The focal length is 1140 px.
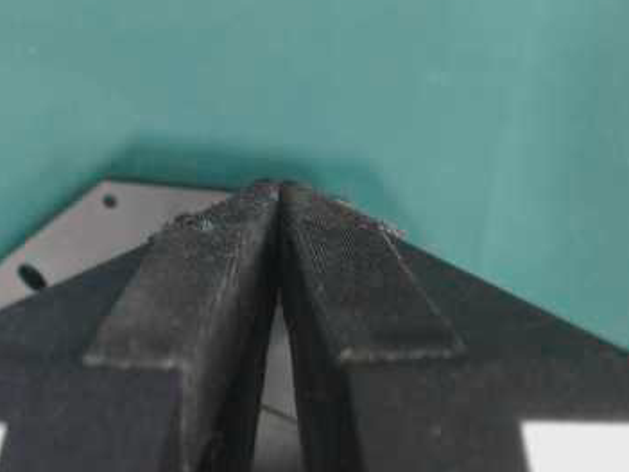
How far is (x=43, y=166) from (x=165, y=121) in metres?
0.047

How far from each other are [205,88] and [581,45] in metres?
0.134

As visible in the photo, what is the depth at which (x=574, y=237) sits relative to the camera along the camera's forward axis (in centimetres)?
42.7

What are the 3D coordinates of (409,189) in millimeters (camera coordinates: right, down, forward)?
(35, -17, 417)

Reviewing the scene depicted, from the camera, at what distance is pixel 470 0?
39.7 centimetres

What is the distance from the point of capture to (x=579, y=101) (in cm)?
41.1

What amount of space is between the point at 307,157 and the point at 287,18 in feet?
0.165

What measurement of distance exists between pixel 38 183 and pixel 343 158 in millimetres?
110

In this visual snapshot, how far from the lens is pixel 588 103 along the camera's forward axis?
41.2cm

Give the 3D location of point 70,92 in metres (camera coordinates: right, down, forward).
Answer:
(-0.086, -0.050, 0.397)

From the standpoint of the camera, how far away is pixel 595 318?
0.438 m

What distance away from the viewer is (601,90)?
1.347 ft

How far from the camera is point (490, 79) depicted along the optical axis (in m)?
0.406

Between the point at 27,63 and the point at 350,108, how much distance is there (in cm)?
11.5

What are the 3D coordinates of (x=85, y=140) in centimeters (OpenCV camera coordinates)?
(-8.2, -3.4, 40.3)

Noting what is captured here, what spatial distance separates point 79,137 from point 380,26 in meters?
0.114

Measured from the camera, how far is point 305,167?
411 mm

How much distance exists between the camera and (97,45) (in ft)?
1.287
